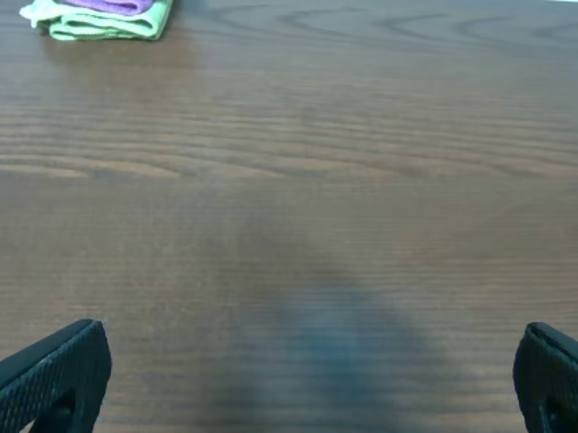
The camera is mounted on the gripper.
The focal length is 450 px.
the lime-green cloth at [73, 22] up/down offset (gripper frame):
up 2.8 cm
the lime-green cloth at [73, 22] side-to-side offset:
left 22.2 cm
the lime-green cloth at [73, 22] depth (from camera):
41.6 cm
